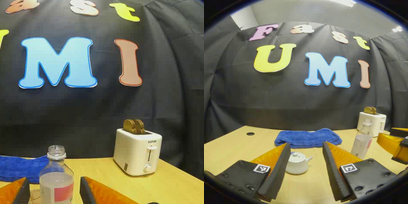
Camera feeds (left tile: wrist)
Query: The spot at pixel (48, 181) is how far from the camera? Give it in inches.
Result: 6.3 inches
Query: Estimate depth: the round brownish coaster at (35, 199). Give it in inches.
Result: 9.2 inches
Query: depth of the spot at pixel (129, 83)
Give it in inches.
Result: 27.3 inches
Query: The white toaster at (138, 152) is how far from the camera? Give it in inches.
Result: 16.3 inches
